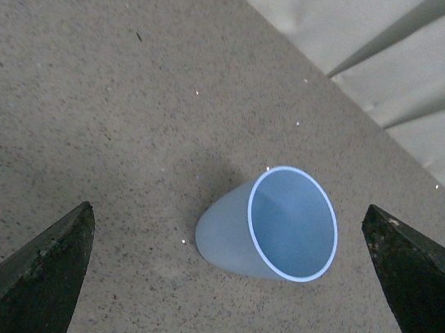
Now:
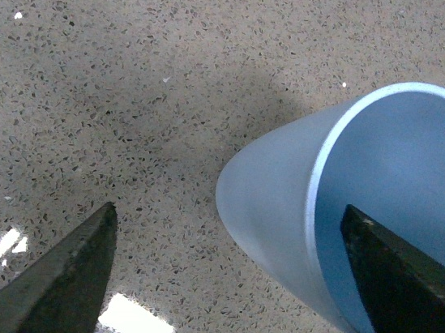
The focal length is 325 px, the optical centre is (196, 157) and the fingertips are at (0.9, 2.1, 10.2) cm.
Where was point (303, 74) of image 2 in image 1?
[242, 163]
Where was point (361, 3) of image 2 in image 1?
[273, 119]
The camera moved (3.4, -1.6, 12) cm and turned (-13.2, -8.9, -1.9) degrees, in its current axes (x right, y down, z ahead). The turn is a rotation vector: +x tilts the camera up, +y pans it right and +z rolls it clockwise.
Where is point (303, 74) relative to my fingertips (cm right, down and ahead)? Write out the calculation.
In image 1: (242, 163)
Lens distortion: small
Without the rotation = (242, 163) rotated by (13.2, 8.9, 1.9) degrees = (298, 88)
Shift in y = 88 - 74 = 14 px
Pixels from centre = 88 - 157 = -69 px
Depth = (focal length * move down - pixels from centre * move ahead) / shift = (325 * (-1.6) - (-69) * 12) / 14 = (-520 - (-828)) / 14 = 308 / 14 = 22.0 cm
Right of the camera = (x - centre x) * depth / focal length = (303 - 196) * 22.0 / 325 = 7.2 cm
Down from the camera = (y - centre y) * depth / focal length = (74 - 157) * 22.0 / 325 = -5.6 cm
Offset = (right, down, depth) - fingertips = (7.2, -5.6, 22.0) - (0.9, 2.1, 10.2) = (6.3, -7.7, 11.8) cm
Would the fingertips close on that exact spot? no
